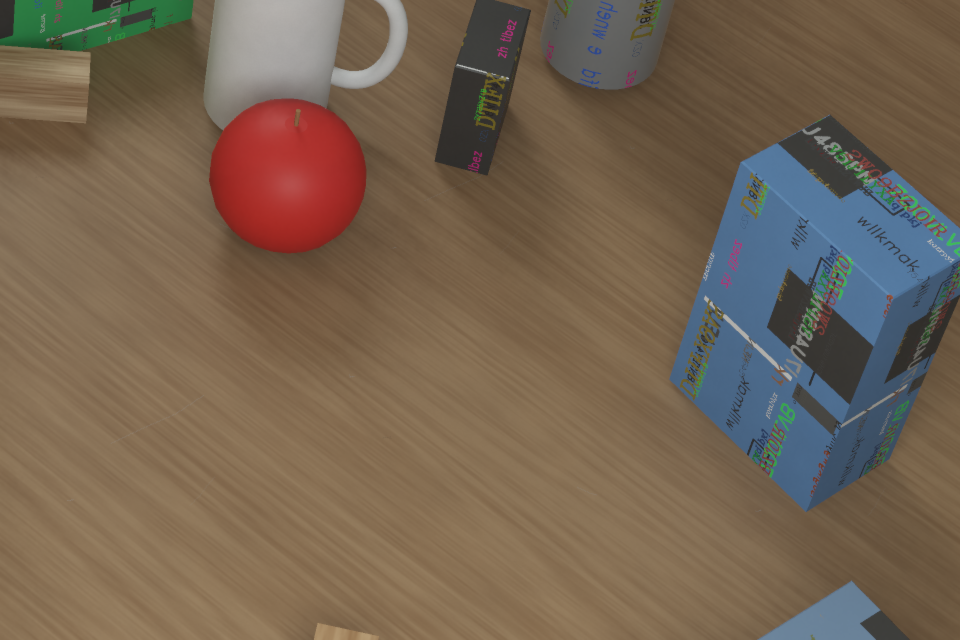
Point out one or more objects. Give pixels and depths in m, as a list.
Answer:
- box [482,85]: 1.507 m

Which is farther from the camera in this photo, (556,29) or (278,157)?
(556,29)

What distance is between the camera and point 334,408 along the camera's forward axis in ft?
4.69

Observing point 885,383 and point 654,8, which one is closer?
point 885,383

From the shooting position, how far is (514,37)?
152.4 cm

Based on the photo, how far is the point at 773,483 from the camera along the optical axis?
1.44 meters

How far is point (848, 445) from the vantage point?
4.618 feet

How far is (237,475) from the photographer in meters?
1.39

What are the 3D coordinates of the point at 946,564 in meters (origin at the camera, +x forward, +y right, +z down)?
(1.426, 0.237, 0.124)

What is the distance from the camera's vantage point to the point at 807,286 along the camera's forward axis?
4.449 ft

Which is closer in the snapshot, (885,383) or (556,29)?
(885,383)

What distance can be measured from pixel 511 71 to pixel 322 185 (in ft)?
0.43

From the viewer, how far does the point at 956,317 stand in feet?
5.06

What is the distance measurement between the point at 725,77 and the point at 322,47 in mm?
266

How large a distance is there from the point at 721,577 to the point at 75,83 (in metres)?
0.44

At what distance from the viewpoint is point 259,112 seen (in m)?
1.46

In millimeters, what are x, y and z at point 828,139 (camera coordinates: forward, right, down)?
(1375, 171, -88)

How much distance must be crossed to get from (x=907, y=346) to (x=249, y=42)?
1.271ft
